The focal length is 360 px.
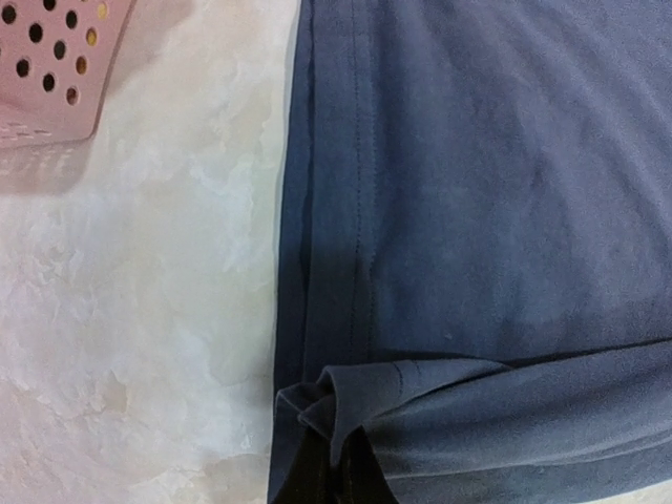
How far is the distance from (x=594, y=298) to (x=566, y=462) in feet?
0.239

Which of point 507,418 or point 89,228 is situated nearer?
point 507,418

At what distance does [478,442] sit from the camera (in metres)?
0.113

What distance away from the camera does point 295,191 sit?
128 mm

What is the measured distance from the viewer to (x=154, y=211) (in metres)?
0.134

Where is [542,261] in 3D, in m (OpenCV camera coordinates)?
(0.079, 0.006, 0.119)

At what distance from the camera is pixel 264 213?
0.429 ft

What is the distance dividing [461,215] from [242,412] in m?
0.113

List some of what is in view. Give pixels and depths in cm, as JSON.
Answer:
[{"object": "basket", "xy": [53, 110], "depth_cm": 10.6}]

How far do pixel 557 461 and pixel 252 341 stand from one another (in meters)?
0.139

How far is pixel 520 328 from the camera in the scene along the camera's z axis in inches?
4.69

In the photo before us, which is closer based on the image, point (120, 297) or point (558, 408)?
point (558, 408)

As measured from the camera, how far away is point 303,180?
5.01 inches

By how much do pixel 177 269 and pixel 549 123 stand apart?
16.0cm

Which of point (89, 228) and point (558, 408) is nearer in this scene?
point (558, 408)

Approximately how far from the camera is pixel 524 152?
0.120 m

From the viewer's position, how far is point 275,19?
0.435ft

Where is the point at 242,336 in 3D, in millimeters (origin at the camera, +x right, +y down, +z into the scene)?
(-35, 34, 130)
